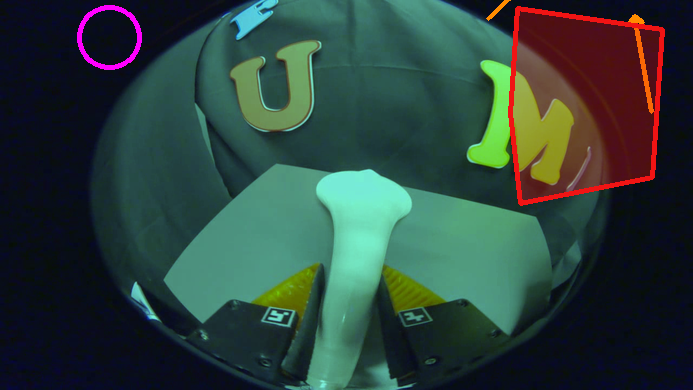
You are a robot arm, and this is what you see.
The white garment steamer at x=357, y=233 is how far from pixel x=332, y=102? 354 millimeters
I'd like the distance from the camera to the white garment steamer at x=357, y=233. 129 millimeters
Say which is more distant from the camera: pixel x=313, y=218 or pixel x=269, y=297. Pixel x=313, y=218
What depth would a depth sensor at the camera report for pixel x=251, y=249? 126 millimeters
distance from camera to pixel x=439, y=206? 164 millimeters
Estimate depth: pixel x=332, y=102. 340 millimeters
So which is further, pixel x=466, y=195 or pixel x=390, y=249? Pixel x=466, y=195
